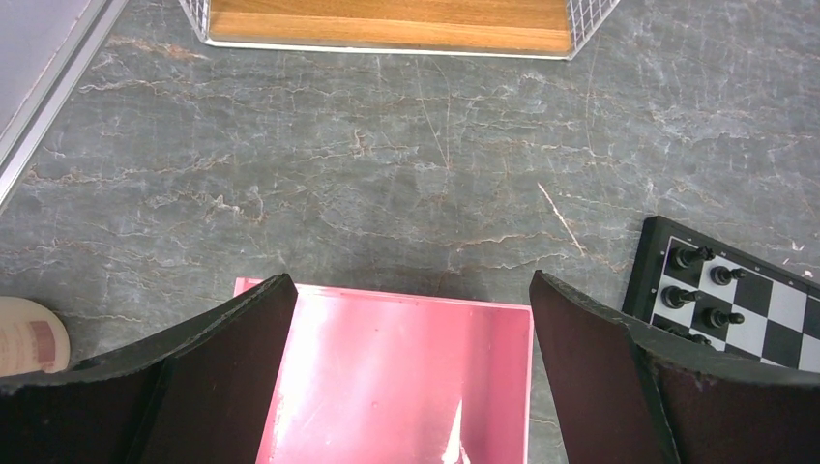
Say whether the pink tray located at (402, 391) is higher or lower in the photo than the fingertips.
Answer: lower
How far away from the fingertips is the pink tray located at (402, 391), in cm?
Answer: ~16.8 centimetres
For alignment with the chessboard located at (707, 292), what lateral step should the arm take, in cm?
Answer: right by 23.0 centimetres
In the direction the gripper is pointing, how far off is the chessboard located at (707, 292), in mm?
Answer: ~89 millimetres
